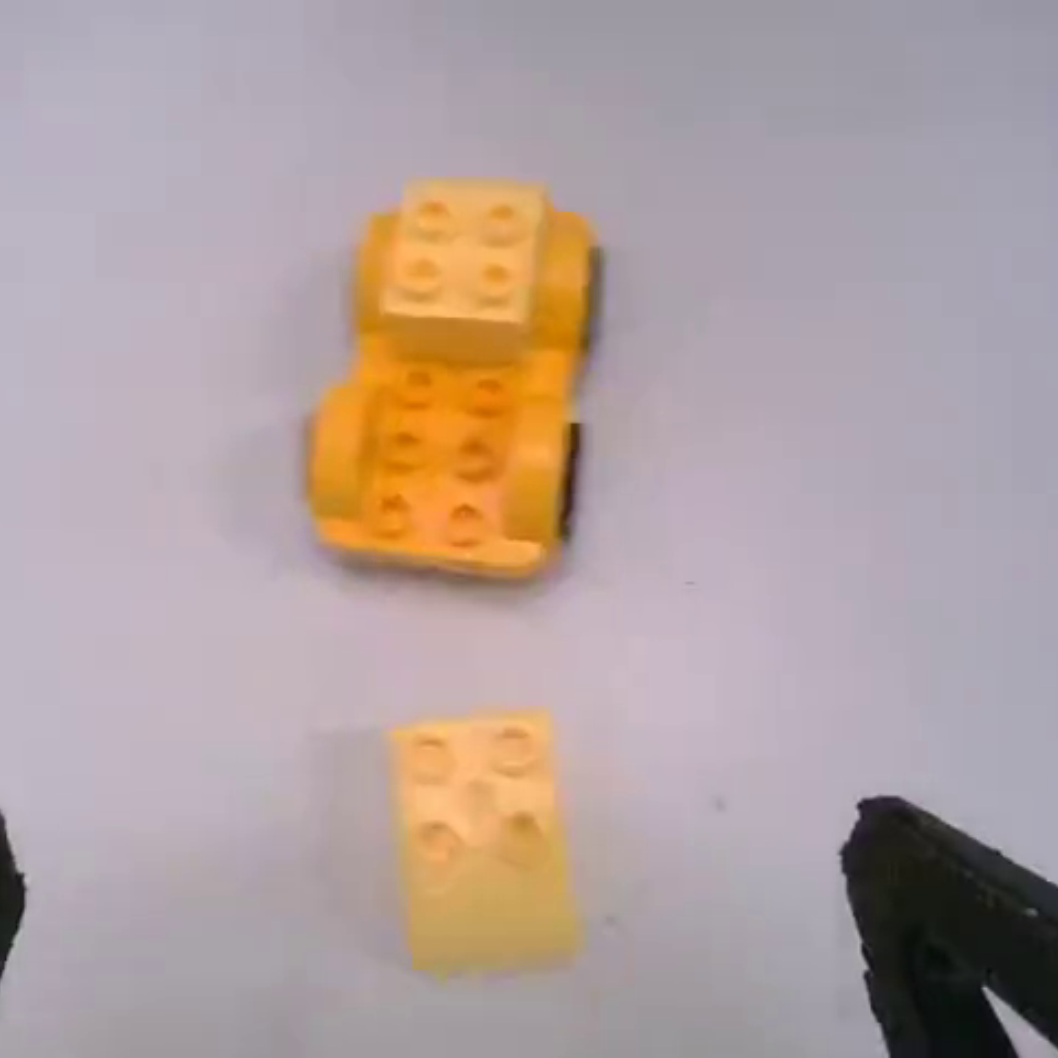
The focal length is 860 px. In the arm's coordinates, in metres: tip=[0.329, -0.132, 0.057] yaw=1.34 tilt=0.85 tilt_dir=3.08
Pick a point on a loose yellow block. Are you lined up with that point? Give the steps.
Loose yellow block: pixel (490, 904)
Going straight down, the gripper lands at: (505, 861)
Offset right in the image ~ -0.003 m
Offset up in the image ~ -0.008 m
Image right, in the arm's axes = (cos(yaw), sin(yaw)) = (cos(1.34), sin(1.34)) = (0.229, 0.973)
Image up, in the arm's axes = (-sin(yaw), cos(yaw)) = (-0.973, 0.229)
Move = offset right * image right + offset up * image up = -0.003 * (0.229, 0.973) + (-0.008) * (-0.973, 0.229) = (0.007, -0.005) m
New position = tip + move = (0.329, -0.132) + (0.007, -0.005) = (0.336, -0.137) m
Length of the move = sqrt(0.007**2 + (-0.005)**2) = 0.009 m
Lined up (within 0.02 m)? 0.009 < 0.02, so yes
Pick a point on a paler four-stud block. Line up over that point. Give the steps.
Paler four-stud block: pixel (463, 276)
Going straight down, the gripper lands at: (505, 861)
Offset right in the image ~ -0.003 m
Offset up in the image ~ 0.117 m
Image right, in the arm's axes = (cos(yaw), sin(yaw)) = (cos(1.34), sin(1.34)) = (0.229, 0.973)
Image up, in the arm's axes = (-sin(yaw), cos(yaw)) = (-0.973, 0.229)
Move = offset right * image right + offset up * image up = -0.003 * (0.229, 0.973) + 0.117 * (-0.973, 0.229) = (-0.115, 0.024) m
New position = tip + move = (0.329, -0.132) + (-0.115, 0.024) = (0.214, -0.108) m
Length of the move = sqrt((-0.115)**2 + 0.024**2) = 0.117 m
Lined up to begin with (within 0.02 m)? 0.117 >= 0.02, so no
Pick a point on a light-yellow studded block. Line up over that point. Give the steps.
Light-yellow studded block: pixel (461, 322)
Going straight down, the gripper lands at: (505, 861)
Offset right in the image ~ -0.004 m
Offset up in the image ~ 0.107 m
Image right, in the arm's axes = (cos(yaw), sin(yaw)) = (cos(1.34), sin(1.34)) = (0.229, 0.973)
Image up, in the arm's axes = (-sin(yaw), cos(yaw)) = (-0.973, 0.229)
Move = offset right * image right + offset up * image up = -0.004 * (0.229, 0.973) + 0.107 * (-0.973, 0.229) = (-0.105, 0.021) m
New position = tip + move = (0.329, -0.132) + (-0.105, 0.021) = (0.224, -0.111) m
Length of the move = sqrt((-0.105)**2 + 0.021**2) = 0.107 m
Lined up to begin with (within 0.02 m)? 0.107 >= 0.02, so no
